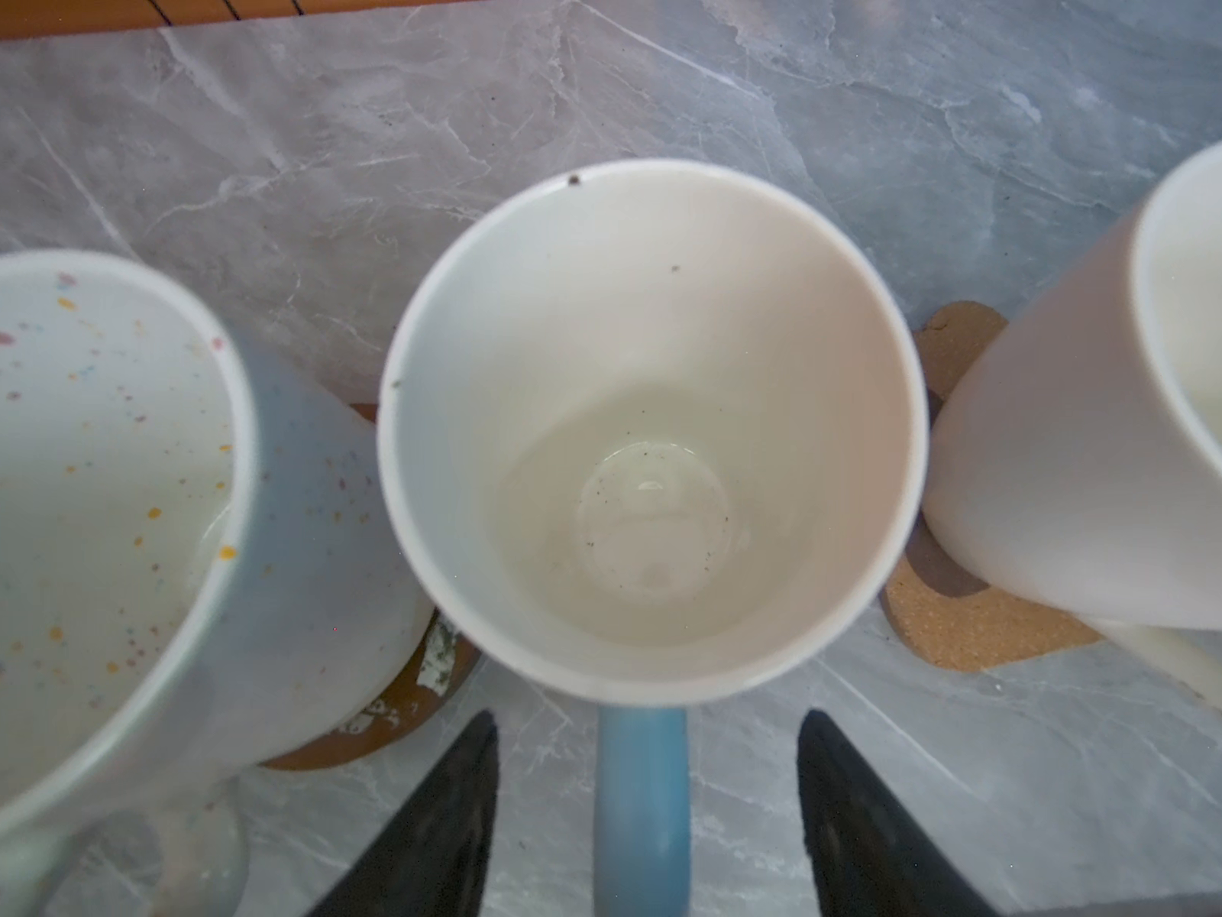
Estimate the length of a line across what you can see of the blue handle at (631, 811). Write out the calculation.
Actual size ≈ 1.4 cm
Endpoints: (594, 811), (690, 811)
Size in the image = 690 - 594 = 96 px
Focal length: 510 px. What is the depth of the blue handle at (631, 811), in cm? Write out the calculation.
Depth = focal length * actual size / size in the image = 510 * 1.4 / 96 = 7.4 cm
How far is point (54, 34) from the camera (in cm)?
28.4
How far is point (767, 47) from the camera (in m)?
0.26
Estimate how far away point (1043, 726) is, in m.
0.16
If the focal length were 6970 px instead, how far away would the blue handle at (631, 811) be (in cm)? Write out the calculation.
Depth = focal length * actual size / size in the image = 6970 * 1.4 / 96 = 101.6 cm
